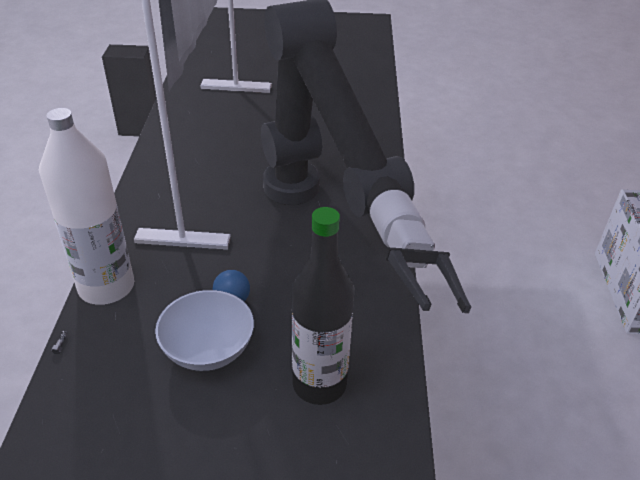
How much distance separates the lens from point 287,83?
1043 mm

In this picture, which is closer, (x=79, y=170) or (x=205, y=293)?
(x=79, y=170)

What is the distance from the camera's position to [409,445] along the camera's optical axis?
2.783ft

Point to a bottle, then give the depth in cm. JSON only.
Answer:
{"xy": [322, 316], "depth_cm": 77.1}

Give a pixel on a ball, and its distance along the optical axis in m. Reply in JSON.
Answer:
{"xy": [233, 284], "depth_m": 0.983}

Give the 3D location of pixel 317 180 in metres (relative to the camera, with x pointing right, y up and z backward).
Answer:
(-0.005, 0.110, -1.214)

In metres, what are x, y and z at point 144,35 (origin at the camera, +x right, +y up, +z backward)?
(-0.935, 1.090, -3.509)

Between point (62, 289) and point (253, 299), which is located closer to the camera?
point (253, 299)

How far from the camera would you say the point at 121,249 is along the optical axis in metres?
0.984

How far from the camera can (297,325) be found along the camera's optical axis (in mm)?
805

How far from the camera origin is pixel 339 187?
4.110 feet

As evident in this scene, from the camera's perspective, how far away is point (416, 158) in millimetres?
2711

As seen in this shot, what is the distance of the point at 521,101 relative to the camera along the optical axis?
121.19 inches

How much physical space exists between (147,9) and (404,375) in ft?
1.979

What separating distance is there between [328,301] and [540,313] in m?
1.501

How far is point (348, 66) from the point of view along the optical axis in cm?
161.9

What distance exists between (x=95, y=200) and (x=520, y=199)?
195.1 cm

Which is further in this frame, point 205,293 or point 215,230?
point 215,230

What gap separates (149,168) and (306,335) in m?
0.631
